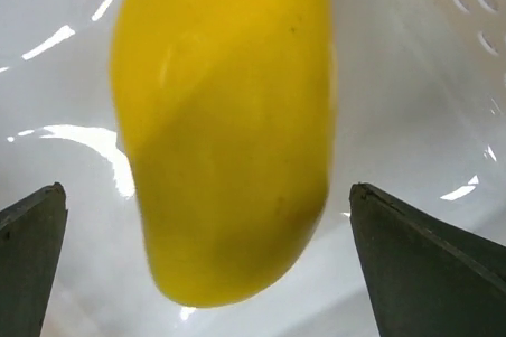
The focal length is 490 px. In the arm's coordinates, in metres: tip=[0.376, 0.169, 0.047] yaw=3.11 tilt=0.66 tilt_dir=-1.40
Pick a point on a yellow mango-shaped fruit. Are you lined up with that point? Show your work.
Yellow mango-shaped fruit: pixel (228, 82)
Where the gripper would land, going straight down: (207, 207)
Offset right in the picture ≈ 0.009 m
Offset up in the picture ≈ 0.040 m
Picture right, in the arm's axes = (cos(yaw), sin(yaw)) = (cos(3.11), sin(3.11)) = (-1.000, 0.032)
Picture up, in the arm's axes = (-sin(yaw), cos(yaw)) = (-0.032, -1.000)
Move = offset right · picture right + offset up · picture up = 0.009 · (-1.000, 0.032) + 0.040 · (-0.032, -1.000) = (-0.010, -0.040) m
Goal = tip + move = (0.376, 0.169) + (-0.010, -0.040) = (0.366, 0.129) m
Length of the move = √((-0.010)² + (-0.040)²) = 0.041 m
Lined up (within 0.02 m)? 0.041 ≥ 0.02, so no
